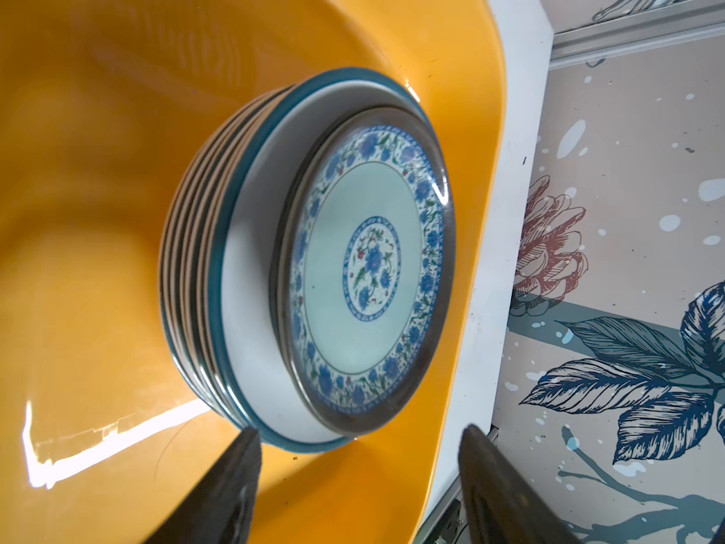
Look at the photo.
From the viewpoint of this photo, the surface at (311,160) is 4 inches away.
Taking depth into account, the surface at (597,75) and the surface at (553,333) are 17 inches apart.
The surface at (597,75) lies at roughly 21 inches from the camera.
The distance between the lens and the surface at (553,333) is 24 inches.
The distance from the camera to the surface at (226,68) is 6 inches.
The surface at (517,188) and the surface at (226,68) are 19 inches apart.
The distance from the camera to the surface at (587,90) is 21 inches.
From the viewpoint of this photo, the surface at (692,405) is 19 inches away.
